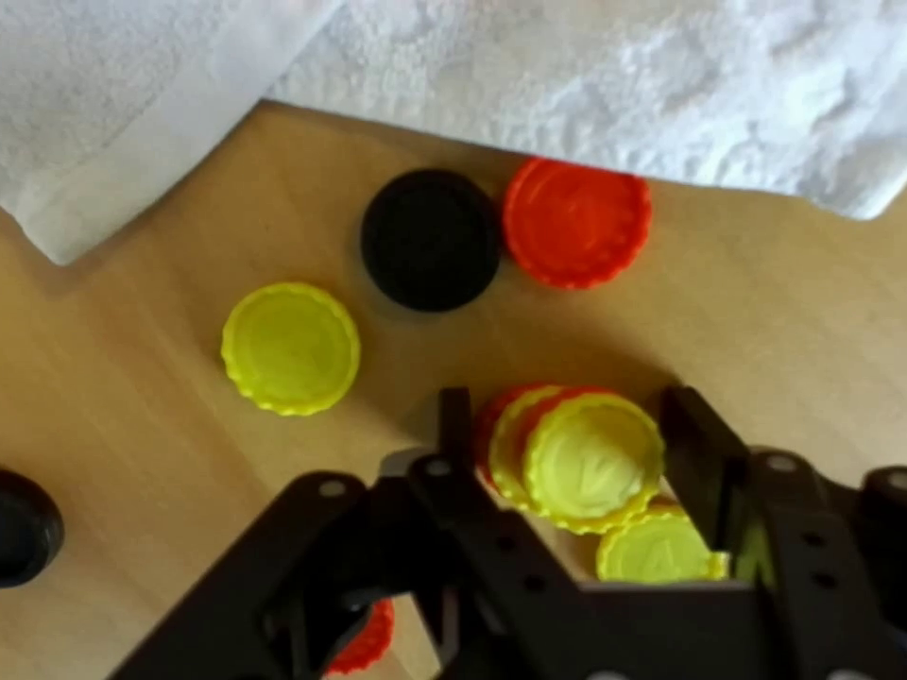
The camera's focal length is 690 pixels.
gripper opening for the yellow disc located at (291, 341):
32 mm
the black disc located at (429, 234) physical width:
30 mm
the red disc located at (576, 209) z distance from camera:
149 mm
